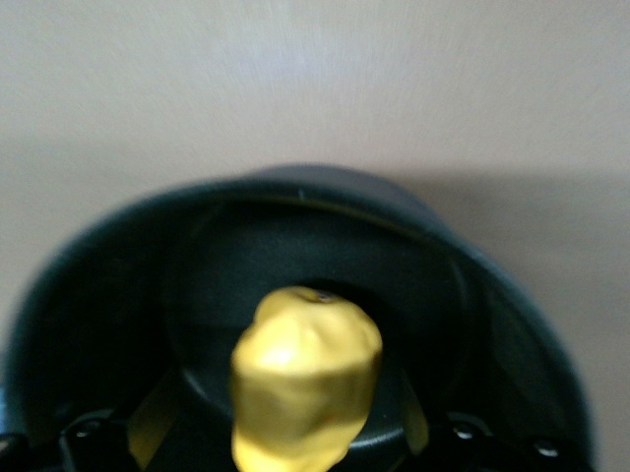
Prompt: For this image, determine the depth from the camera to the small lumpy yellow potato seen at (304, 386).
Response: 13.7cm

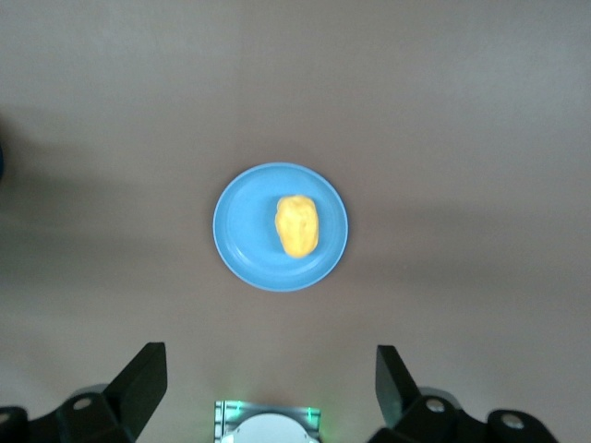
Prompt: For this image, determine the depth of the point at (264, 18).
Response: 47.2cm

